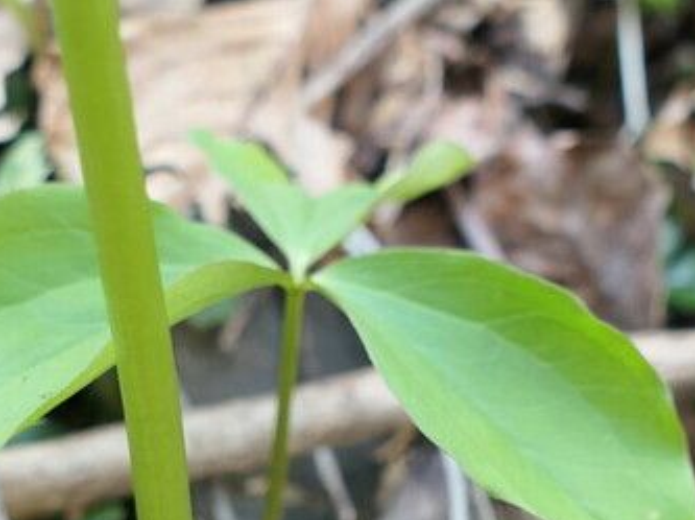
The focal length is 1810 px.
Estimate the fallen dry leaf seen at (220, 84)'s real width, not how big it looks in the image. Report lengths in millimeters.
29
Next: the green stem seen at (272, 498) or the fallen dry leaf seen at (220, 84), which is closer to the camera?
green stem
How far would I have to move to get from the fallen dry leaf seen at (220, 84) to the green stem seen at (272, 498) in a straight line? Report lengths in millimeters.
105
